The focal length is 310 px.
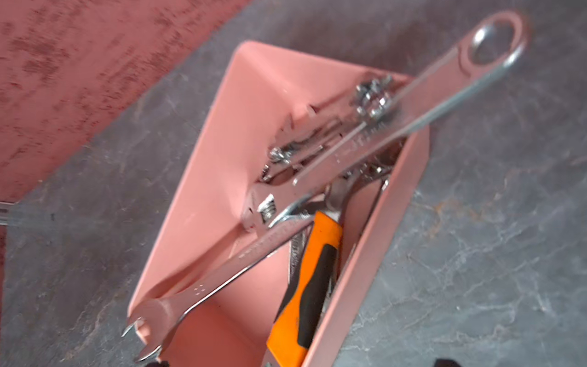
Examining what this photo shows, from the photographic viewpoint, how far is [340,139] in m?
0.209

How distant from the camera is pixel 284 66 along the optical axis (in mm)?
251

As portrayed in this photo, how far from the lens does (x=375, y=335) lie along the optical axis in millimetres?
233

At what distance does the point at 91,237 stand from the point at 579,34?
1.894 ft

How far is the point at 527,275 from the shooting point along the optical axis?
0.196 metres

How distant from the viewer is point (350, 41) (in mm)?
305

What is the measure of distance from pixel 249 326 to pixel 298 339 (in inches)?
4.72

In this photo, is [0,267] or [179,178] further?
[0,267]

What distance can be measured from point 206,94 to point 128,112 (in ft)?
0.523

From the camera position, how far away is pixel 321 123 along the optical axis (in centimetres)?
24.1

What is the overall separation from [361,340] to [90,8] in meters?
0.425

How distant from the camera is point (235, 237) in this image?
312 mm

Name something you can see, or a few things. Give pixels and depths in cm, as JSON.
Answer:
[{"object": "open-end wrench", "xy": [223, 278], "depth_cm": 23.7}, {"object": "long silver wrench", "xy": [410, 125], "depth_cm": 16.5}]

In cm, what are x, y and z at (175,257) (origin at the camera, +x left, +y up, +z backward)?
(10.3, -6.1, -26.9)

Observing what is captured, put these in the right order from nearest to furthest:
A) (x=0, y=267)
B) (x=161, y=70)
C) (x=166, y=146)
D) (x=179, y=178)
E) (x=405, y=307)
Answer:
(x=405, y=307)
(x=179, y=178)
(x=166, y=146)
(x=161, y=70)
(x=0, y=267)

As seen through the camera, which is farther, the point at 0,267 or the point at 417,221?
the point at 0,267

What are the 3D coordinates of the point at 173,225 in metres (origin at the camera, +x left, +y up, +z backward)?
(0.101, -0.034, -0.259)

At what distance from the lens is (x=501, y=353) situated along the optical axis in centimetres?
19.3
